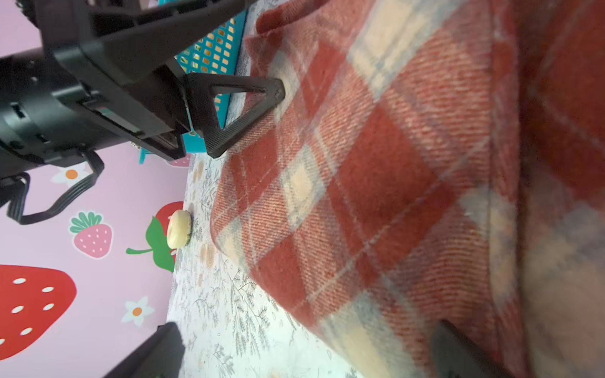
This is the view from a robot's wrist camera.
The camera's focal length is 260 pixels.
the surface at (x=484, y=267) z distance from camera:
8.3 cm
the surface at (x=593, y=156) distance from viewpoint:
6.8 cm
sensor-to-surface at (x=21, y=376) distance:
50.4 cm
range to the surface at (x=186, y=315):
44.9 cm
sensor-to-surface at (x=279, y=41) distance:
21.6 cm
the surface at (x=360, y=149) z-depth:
12.1 cm
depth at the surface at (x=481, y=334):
8.4 cm
